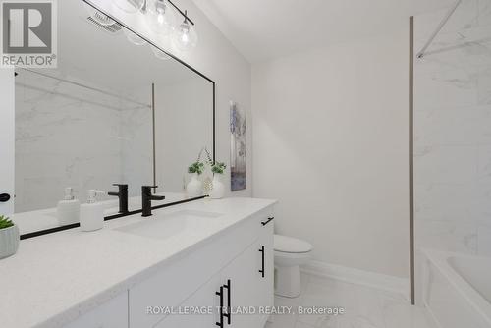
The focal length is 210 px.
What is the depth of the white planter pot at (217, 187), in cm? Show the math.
Endpoints: (218, 173), (216, 198)
Actual span ≈ 20.6 cm
Apparent span = √((218 - 216)² + (198 - 173)²) = 25 px
Depth = focal length · actual span / apparent span = 210 · 20.6 / 25 = 173.0 cm
